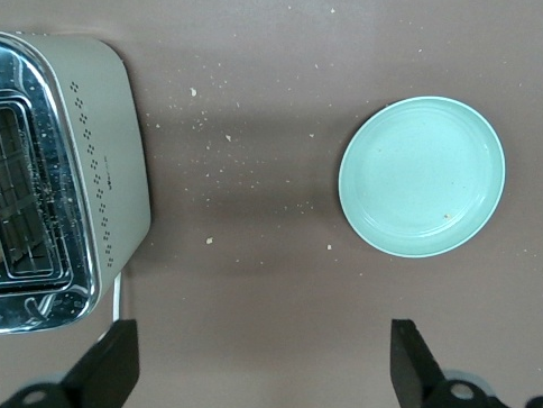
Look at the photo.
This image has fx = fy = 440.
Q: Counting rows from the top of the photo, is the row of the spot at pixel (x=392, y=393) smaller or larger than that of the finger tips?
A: Larger.
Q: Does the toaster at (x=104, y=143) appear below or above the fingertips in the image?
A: Above.
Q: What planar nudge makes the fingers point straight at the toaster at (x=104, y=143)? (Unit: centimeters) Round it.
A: Left: 16 centimetres, up: 6 centimetres.
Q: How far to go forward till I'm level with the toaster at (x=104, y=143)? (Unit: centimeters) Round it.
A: About 24 centimetres.
